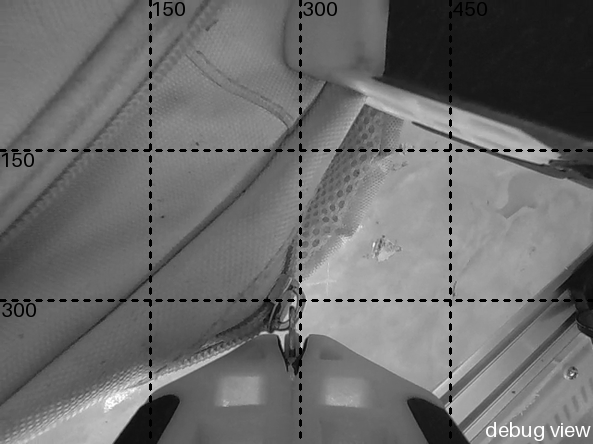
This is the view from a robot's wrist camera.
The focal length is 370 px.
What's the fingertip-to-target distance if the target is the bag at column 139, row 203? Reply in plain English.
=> The distance separating the bag at column 139, row 203 from the fingertips is 5.3 centimeters.
